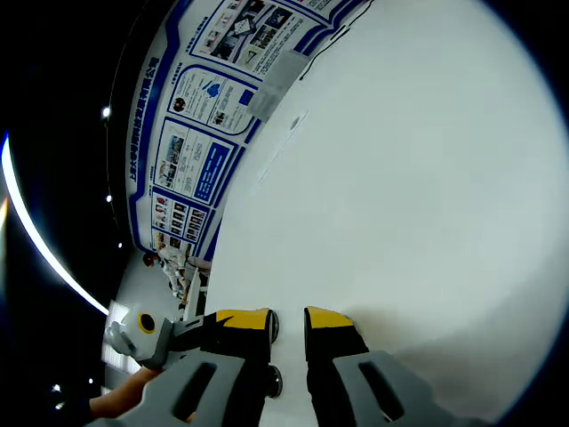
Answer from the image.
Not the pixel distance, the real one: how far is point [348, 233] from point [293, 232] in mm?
94 millimeters.
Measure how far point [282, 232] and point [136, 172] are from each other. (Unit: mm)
3051 millimeters.
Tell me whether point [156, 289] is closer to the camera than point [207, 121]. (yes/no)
No.
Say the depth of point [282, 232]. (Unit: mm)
261 millimeters.
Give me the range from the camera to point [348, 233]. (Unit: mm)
148 millimeters.
